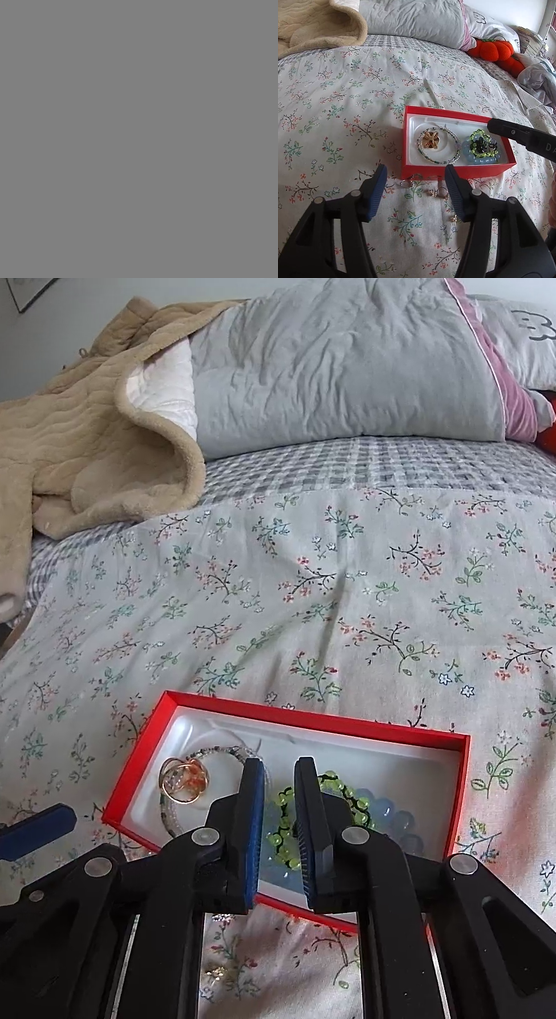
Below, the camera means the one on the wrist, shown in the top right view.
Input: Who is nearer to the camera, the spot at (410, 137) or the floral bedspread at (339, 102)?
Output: the spot at (410, 137)
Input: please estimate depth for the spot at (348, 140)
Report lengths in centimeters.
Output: 18.7 cm
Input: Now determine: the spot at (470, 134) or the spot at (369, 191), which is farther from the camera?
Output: the spot at (470, 134)
